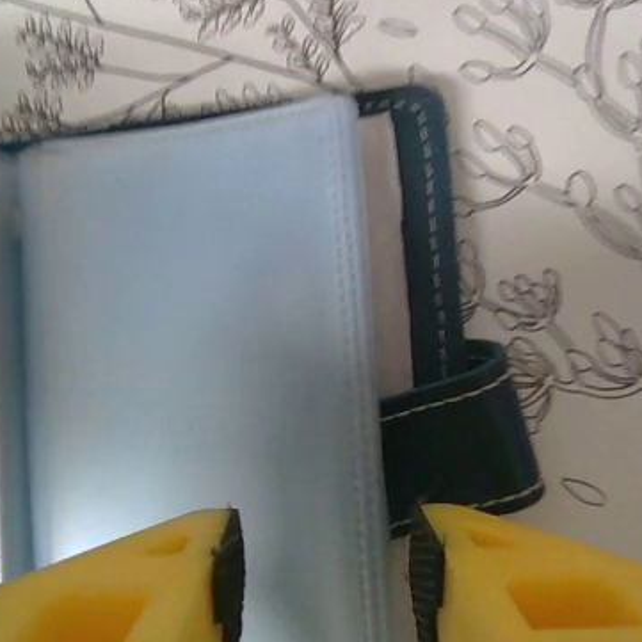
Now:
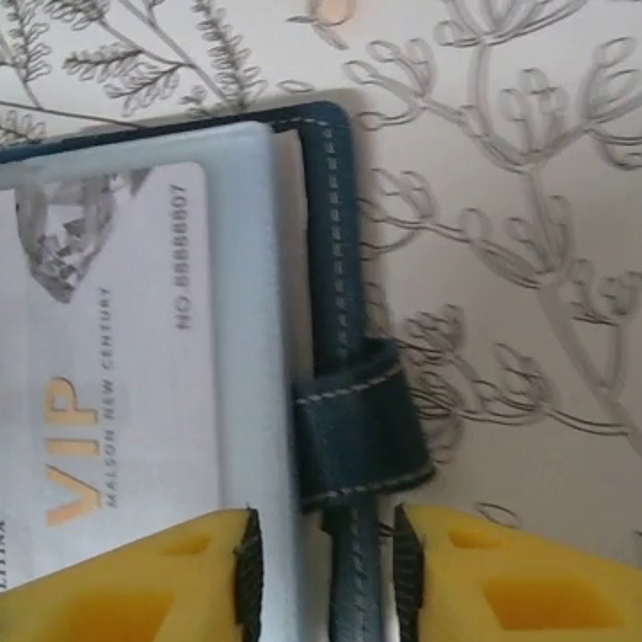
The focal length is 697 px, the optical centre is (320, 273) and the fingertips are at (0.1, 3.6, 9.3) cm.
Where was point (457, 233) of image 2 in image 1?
[562, 196]
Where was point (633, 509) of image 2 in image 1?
out of view
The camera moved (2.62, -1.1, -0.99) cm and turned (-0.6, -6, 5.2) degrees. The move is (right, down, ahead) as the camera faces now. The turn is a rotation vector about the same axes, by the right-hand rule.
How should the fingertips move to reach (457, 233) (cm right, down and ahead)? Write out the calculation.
In image 1: (562, 196)
Lens distortion: small
Corrected for the turn = (562, 196) rotated by (0.6, 6, -5.2) degrees = (639, 159)
Parallax in x = 639 - 457 = 182 px
Pixels from centre = 639 - 320 = 319 px
Depth = (focal length * move right - pixels from centre * move ahead) / parallax = (697 * 2.62 - 319 * (-0.99)) / 182 = (1826.14 - (-315.81)) / 182 = 2141.95 / 182 = 11.8 cm
Right of the camera = (x - centre x) * depth / focal length = (457 - 320) * 11.8 / 697 = 2.3 cm
Down from the camera = (y - centre y) * depth / focal length = (233 - 273) * 11.8 / 697 = -0.7 cm
Offset = (right, down, depth) - fingertips = (2.3, -0.7, 11.8) - (0.1, 3.6, 9.3) = (2.2, -4.3, 2.5) cm
If I closed now, would that point be between the fingertips? no
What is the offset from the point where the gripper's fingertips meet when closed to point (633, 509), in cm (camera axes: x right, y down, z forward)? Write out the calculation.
In image 1: out of view, so can't triangulate
Estimated depth: about 10.9 cm
Right of the camera = (x - centre x) * depth / focal length = (633 - 320) * 10.9 / 697 = 4.9 cm
Down from the camera = (y - centre y) * depth / focal length = (509 - 273) * 10.9 / 697 = 3.7 cm
Offset = (right, down, depth) - fingertips = (4.9, 3.7, 10.9) - (0.1, 3.6, 9.3) = (4.8, 0.1, 1.6) cm
If I closed now, would that point be between the fingertips? maybe
